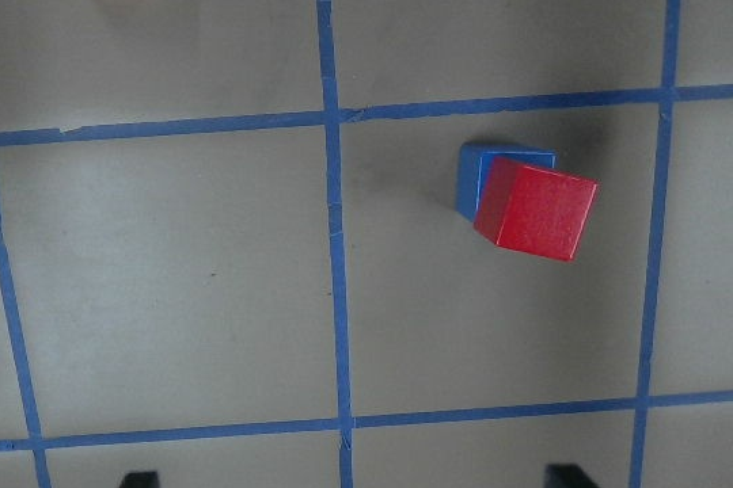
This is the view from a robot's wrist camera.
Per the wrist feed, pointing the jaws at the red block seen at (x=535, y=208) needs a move up.
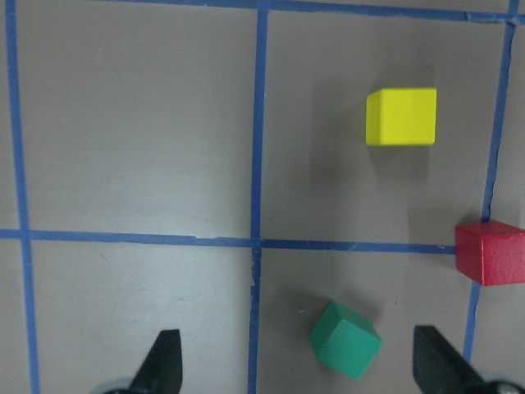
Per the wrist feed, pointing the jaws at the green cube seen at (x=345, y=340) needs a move down.
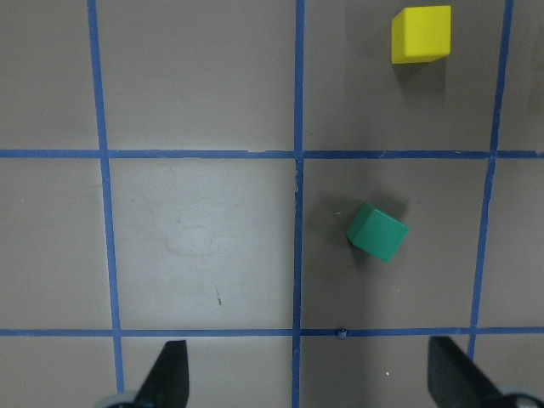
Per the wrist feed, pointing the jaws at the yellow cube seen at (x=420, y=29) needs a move up.
